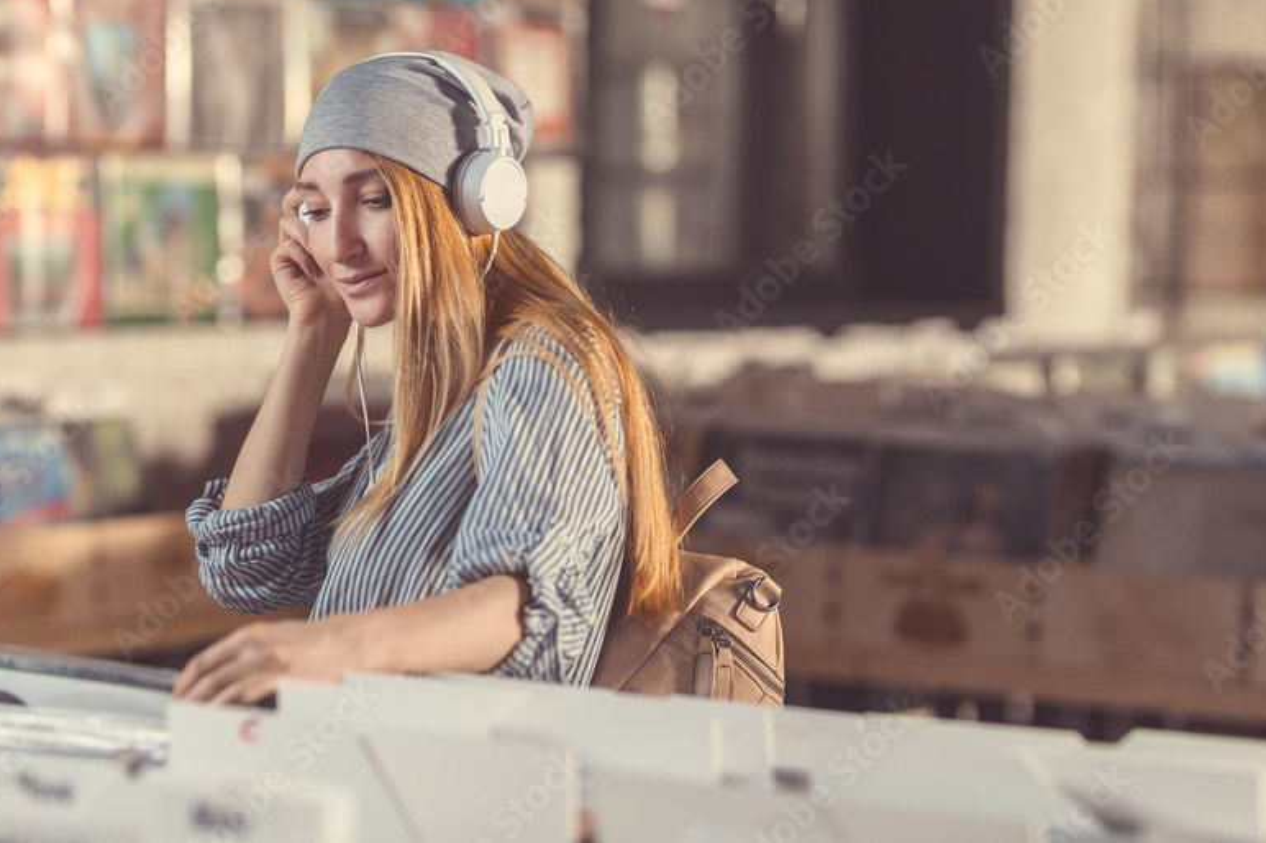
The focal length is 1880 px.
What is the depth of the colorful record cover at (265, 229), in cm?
459.0
